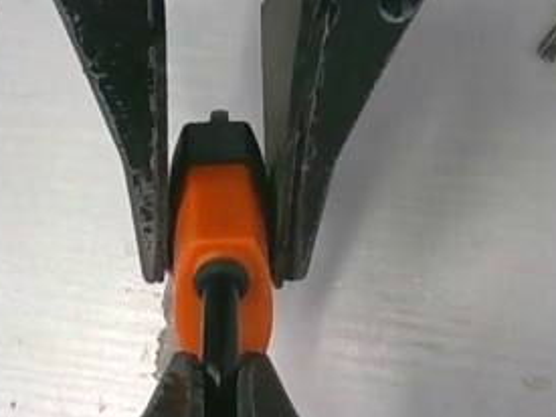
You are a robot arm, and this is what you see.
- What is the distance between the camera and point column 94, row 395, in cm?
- around 23.0 cm
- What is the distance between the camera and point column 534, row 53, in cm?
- around 22.9 cm
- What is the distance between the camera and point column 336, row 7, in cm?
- around 13.3 cm
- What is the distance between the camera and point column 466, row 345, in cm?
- around 21.4 cm
